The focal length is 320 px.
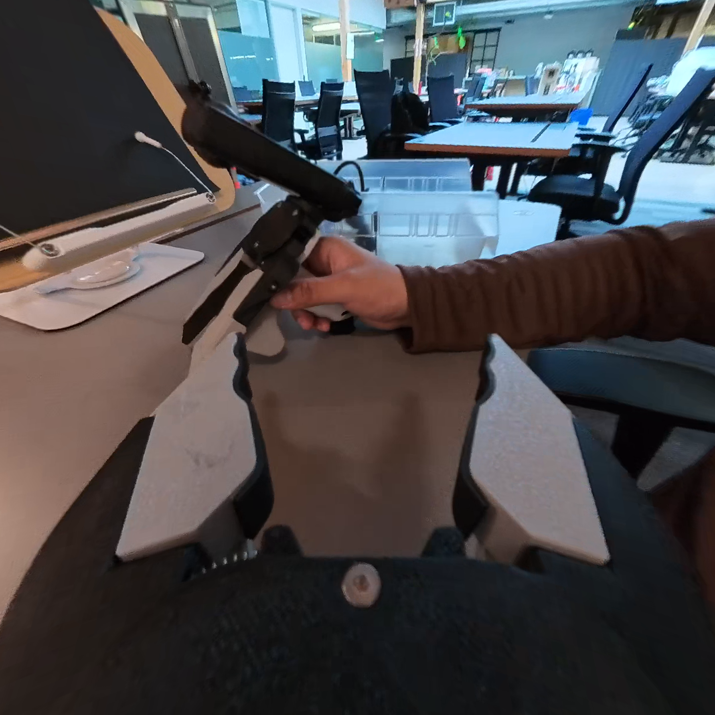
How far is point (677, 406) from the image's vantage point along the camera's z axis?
0.326 m

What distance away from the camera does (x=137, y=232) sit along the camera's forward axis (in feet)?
1.146

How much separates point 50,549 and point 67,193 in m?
0.393

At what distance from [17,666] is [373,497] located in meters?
0.171

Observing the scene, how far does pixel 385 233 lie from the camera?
40.3cm

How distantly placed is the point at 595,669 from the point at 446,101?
12.695 feet

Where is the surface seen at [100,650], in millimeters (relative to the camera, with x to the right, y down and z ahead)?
(-37, 42, 47)

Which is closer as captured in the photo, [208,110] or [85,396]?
[208,110]

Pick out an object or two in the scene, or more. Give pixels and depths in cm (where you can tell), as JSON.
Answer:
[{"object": "grey desk", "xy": [76, 391], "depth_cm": 28.4}, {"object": "office chair", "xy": [630, 387], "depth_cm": 34.7}, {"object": "white stand", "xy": [93, 291], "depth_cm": 42.1}, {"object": "clear plastic organiser", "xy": [430, 220]}]

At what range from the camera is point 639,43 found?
15.134 feet

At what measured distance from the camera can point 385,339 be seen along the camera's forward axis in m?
0.326

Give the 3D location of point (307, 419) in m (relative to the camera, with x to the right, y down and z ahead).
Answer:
(-0.039, 0.048, 0.251)

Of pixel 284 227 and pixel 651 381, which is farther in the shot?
pixel 651 381

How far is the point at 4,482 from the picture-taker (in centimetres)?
22.0

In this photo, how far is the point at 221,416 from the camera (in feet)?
0.284

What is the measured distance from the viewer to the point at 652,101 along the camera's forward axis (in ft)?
15.015

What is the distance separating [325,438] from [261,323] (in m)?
0.105
